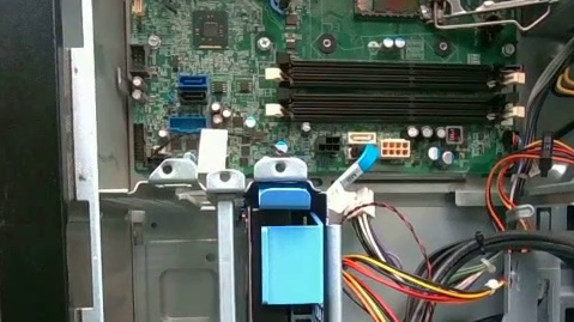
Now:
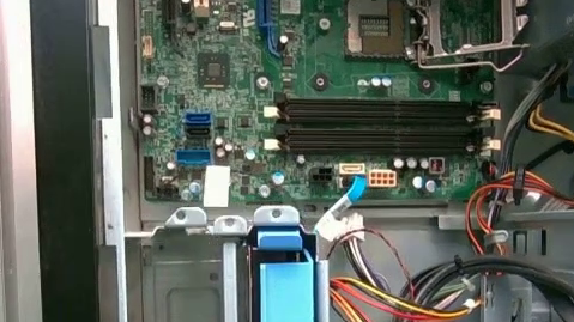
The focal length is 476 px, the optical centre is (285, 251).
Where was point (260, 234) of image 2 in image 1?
[261, 190]
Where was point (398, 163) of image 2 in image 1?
[412, 132]
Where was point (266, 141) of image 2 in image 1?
[268, 107]
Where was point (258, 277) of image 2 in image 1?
[259, 242]
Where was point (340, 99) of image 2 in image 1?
[349, 62]
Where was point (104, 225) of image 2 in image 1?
[74, 177]
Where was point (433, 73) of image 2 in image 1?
[450, 34]
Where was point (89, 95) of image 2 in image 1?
[54, 15]
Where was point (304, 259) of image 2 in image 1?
[313, 222]
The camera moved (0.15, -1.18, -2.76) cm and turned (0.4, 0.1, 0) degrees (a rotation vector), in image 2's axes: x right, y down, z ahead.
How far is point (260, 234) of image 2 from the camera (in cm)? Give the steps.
In image 1: (261, 190)
Lens distortion: small
With the camera's turn undone = (261, 190) rotated by (-0.4, -0.1, 0) degrees = (260, 193)
Shift in y = 193 − 234 = -41 px
Pixels from centre = 193 − 251 = -58 px
Depth = (focal length × move down − pixels from centre × move ahead) ÷ shift = (476 × (-1.18) − (-58) × (-2.76)) ÷ (-41) = (-561.68 − 160.08) ÷ (-41) = -721.76 ÷ (-41) = 17.6 cm
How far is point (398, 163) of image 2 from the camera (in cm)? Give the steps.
In image 1: (412, 132)
Lens distortion: small
With the camera's turn undone = (412, 132) rotated by (-0.4, -0.1, 0) degrees = (411, 136)
Shift in y = 136 − 163 = -27 px
Pixels from centre = 136 − 251 = -115 px
Depth = (focal length × move down − pixels from centre × move ahead) ÷ shift = (476 × (-1.18) − (-115) × (-2.76)) ÷ (-27) = (-561.68 − 317.4) ÷ (-27) = -879.08 ÷ (-27) = 32.6 cm
